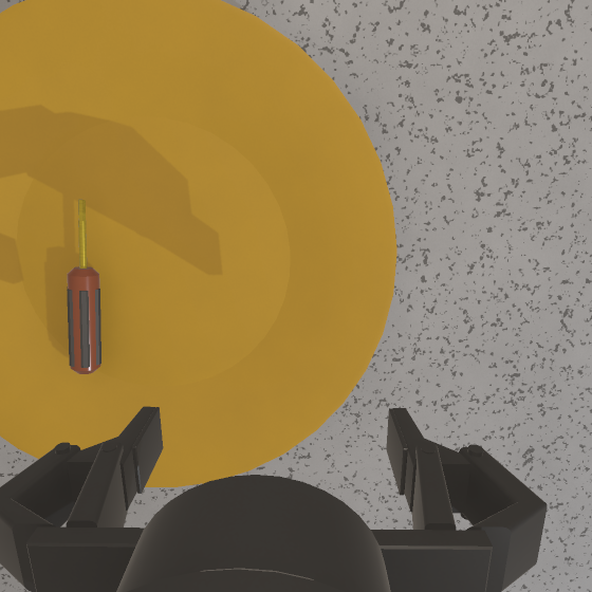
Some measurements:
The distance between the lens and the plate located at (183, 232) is 0.232 meters.
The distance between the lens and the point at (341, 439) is 0.265 meters.
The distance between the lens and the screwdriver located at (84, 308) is 0.223 meters.
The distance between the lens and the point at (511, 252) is 0.243 meters.
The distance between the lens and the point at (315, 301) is 0.237 meters.
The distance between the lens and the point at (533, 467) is 0.272 meters.
